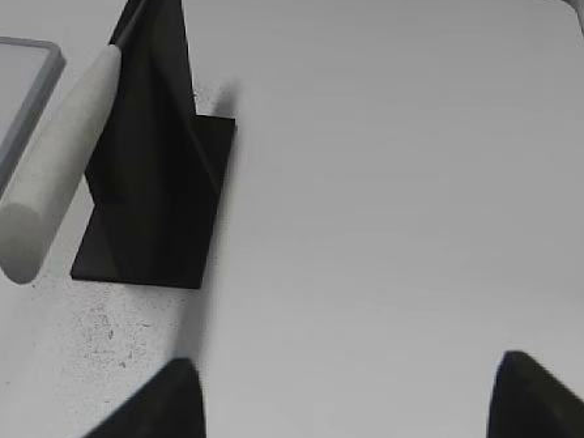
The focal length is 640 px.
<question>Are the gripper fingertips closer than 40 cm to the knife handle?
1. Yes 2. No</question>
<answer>1.</answer>
